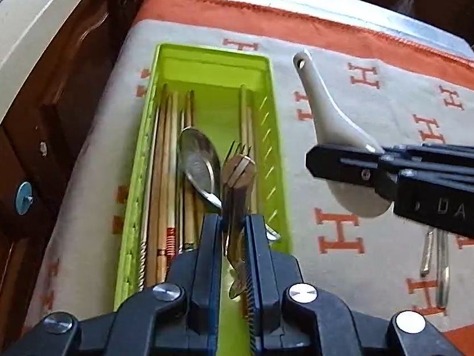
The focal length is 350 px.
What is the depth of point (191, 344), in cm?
6.8
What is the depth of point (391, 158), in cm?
15.7
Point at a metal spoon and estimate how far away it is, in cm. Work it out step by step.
Location: (200, 164)
Endpoints: (194, 128), (206, 200)
Size in pixels = √((206 - 194)² + (200 - 128)²) = 73 px
Real size ≈ 6.3 cm
Depth = focal length · real size / size in pixels = 350 · 6.3 / 73 = 30.2 cm
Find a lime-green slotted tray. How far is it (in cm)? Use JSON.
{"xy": [213, 74], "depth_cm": 36.9}
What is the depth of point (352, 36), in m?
0.506
